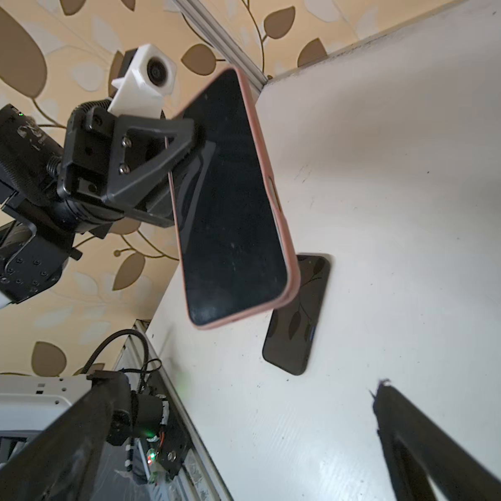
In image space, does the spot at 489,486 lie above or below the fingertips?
below
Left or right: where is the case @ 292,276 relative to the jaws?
right
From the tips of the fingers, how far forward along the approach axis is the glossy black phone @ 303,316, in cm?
approx. 23.1 centimeters
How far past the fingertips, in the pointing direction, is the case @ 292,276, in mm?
approx. 56 millimeters
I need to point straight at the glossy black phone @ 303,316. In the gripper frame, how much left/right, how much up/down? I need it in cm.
right 8.7 centimeters, down 16.2 centimeters
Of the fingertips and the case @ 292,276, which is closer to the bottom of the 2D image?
the fingertips
